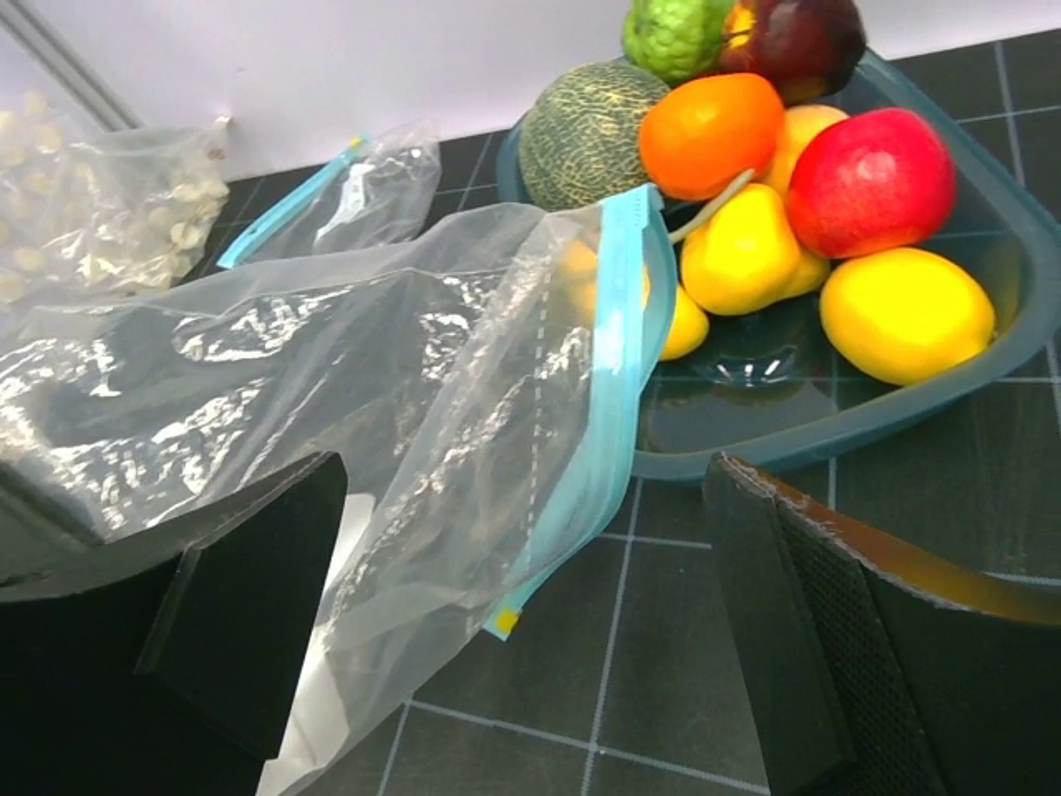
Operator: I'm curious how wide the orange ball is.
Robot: Roughly 5.6 cm
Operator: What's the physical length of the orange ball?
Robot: Roughly 8.0 cm
